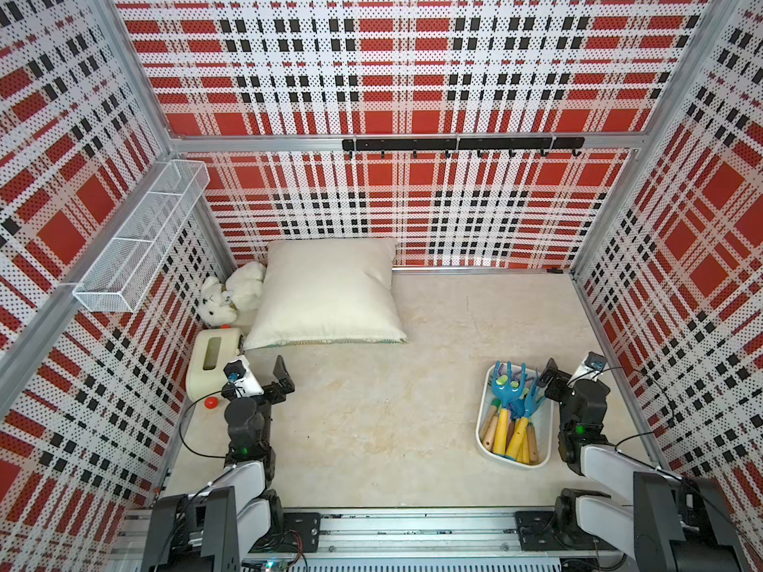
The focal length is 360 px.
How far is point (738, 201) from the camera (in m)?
0.70
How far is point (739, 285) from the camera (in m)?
0.70
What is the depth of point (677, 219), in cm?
85.0
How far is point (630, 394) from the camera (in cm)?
100.2
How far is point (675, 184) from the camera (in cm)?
85.4
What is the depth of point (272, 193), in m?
1.06
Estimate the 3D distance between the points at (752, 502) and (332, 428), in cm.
85.4
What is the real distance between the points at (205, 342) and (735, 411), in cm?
117.7
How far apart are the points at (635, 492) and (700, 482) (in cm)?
7.6
